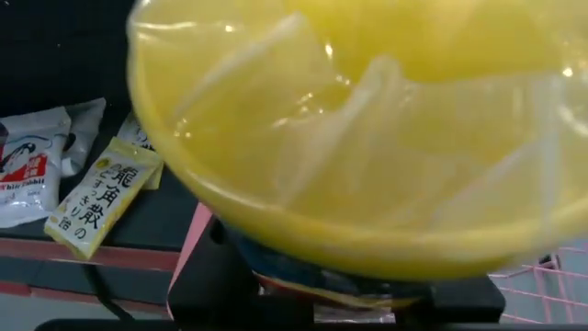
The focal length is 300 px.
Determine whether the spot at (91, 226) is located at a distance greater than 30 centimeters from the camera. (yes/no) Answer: Yes
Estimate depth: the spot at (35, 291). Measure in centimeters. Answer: Approximately 92.7 centimeters
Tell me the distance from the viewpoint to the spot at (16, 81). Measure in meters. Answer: Approximately 0.619 meters
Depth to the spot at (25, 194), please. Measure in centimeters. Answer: Approximately 51.2 centimeters
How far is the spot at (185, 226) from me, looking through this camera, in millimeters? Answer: Approximately 451 millimeters
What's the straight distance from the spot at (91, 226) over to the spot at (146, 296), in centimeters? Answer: Approximately 46.1 centimeters
